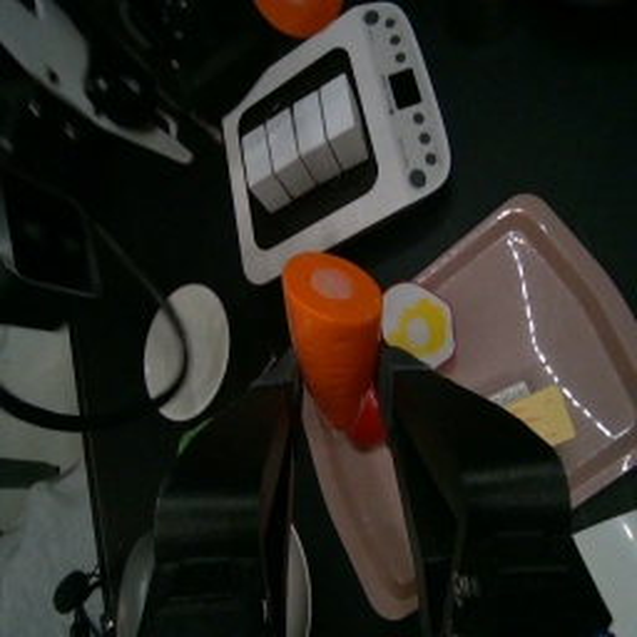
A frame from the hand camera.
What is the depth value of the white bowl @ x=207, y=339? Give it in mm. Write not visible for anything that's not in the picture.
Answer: Roughly 371 mm.
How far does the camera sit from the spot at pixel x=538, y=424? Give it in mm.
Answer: The camera is 230 mm from the spot at pixel x=538, y=424.
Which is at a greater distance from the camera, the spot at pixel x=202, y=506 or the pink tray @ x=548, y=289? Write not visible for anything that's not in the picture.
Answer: That would be the pink tray @ x=548, y=289.
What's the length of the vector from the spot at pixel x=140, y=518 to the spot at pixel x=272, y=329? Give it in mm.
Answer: It comes to 187 mm.
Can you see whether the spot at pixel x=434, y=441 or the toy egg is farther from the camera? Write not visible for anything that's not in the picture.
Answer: The toy egg, it's more distant.
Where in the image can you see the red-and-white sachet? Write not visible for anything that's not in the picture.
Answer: not visible
